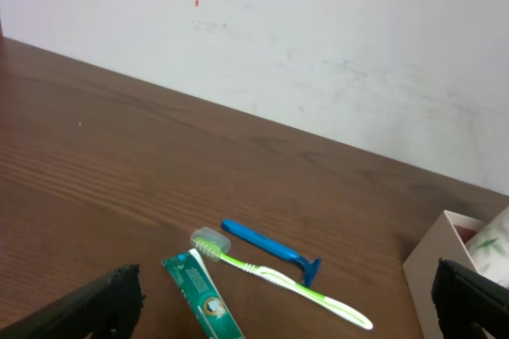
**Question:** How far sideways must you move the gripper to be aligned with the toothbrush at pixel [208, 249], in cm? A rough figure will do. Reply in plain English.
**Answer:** To line the gripper up with the toothbrush at pixel [208, 249], it needs to move 7 centimetres left.

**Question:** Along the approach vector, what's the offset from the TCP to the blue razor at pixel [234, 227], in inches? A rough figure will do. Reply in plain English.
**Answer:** The forward distance from the fingertips along the gripper's pointing direction to the blue razor at pixel [234, 227] is 8 inches.

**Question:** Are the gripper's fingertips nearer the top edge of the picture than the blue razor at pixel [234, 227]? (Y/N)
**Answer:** N.

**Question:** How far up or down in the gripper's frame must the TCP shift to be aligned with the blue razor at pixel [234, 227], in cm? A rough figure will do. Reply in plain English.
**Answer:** The gripper's vertical error to the blue razor at pixel [234, 227], expressed in its own frame, is 13 centimetres down.

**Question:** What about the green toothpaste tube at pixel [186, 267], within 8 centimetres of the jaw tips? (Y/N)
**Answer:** N.

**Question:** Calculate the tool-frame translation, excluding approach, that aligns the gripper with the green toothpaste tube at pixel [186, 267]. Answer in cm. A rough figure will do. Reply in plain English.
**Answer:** Aligning the claw with the green toothpaste tube at pixel [186, 267] in gripper coordinates takes 8 centimetres left and 12 centimetres down.

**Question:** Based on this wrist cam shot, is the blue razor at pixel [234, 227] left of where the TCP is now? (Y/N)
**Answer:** Y.

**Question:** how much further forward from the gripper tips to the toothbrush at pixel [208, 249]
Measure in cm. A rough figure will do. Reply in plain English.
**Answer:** The approach depth from the fingertips to the toothbrush at pixel [208, 249] is about 16 centimetres.

